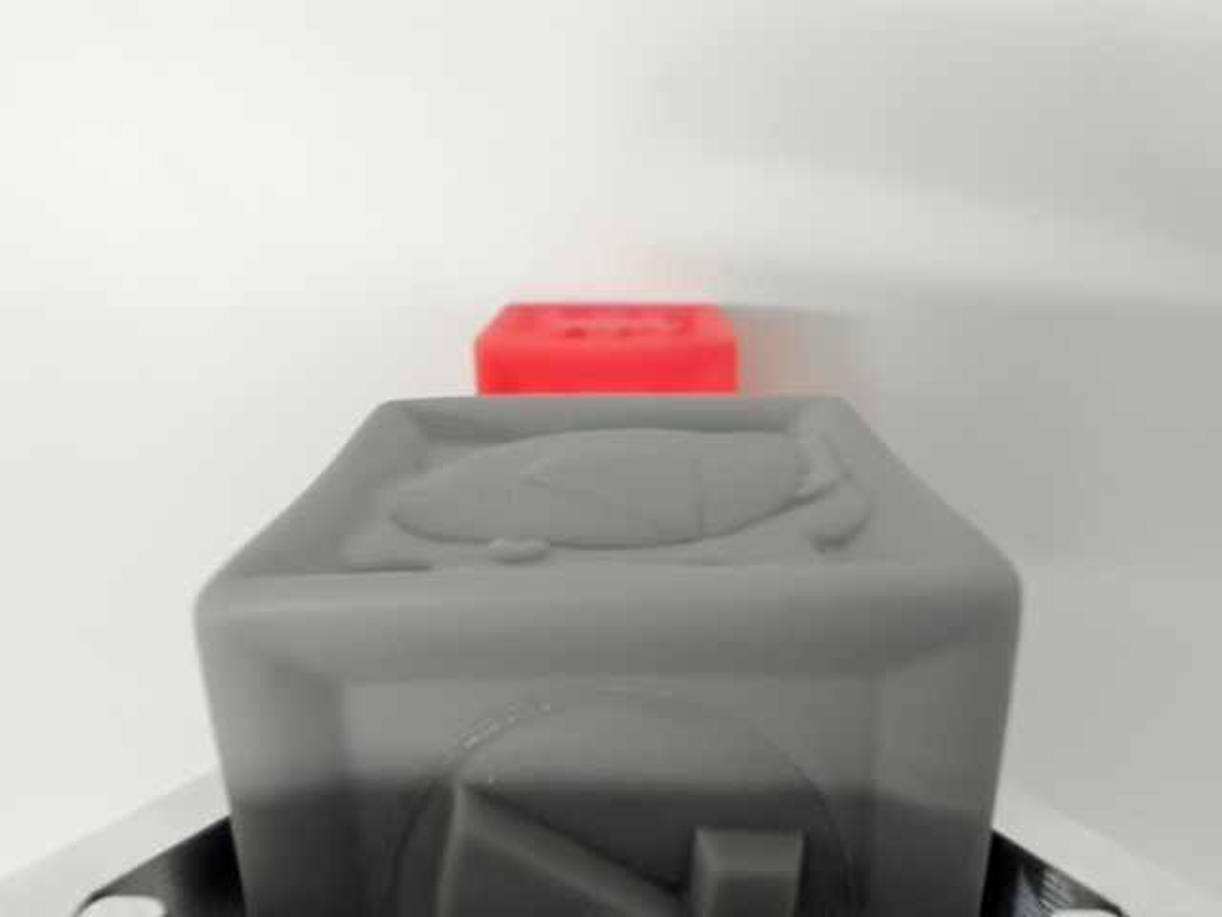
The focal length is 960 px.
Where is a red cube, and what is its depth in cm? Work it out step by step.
Location: (541, 344)
Opposite edges: (476, 348), (736, 348)
Span in pixels = 736 - 476 = 260 px
True span ≈ 5.3 cm
Depth = focal length × true span / span in pixels = 960 × 5.3 / 260 = 19.6 cm
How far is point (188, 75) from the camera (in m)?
0.23
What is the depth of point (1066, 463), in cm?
25.7
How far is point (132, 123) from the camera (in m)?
0.23
